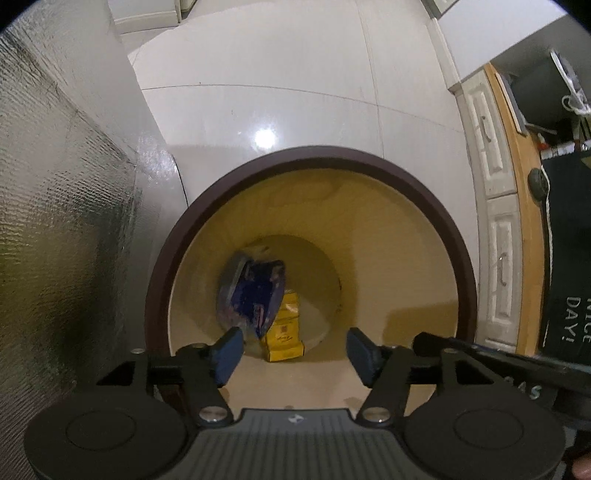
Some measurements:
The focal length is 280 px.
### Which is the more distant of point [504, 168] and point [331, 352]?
point [504, 168]

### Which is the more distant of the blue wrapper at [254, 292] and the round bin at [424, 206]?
the blue wrapper

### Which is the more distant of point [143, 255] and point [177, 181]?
point [177, 181]

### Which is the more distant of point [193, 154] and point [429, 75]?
point [429, 75]

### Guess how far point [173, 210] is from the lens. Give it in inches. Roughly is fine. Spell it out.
nineteen inches

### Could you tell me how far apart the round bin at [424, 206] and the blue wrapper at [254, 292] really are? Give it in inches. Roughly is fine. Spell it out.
ten inches

